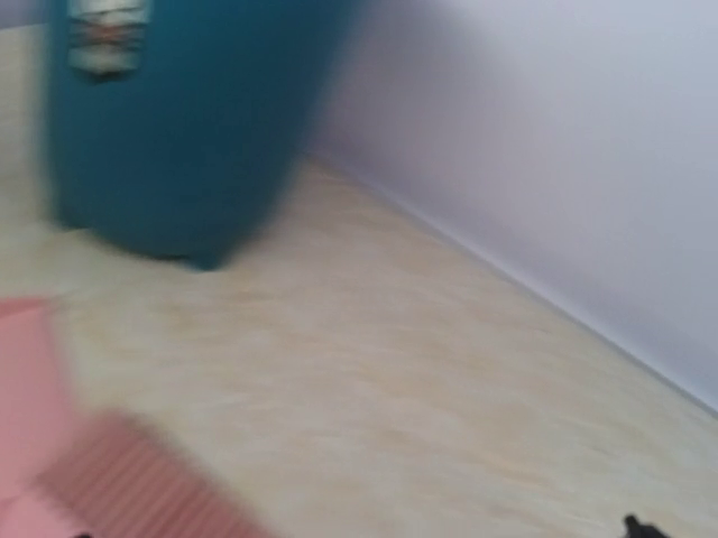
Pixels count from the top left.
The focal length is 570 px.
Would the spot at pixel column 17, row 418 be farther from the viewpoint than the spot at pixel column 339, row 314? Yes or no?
no
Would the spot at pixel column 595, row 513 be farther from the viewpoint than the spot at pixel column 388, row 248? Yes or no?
no
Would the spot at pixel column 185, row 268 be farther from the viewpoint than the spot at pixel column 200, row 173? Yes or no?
yes
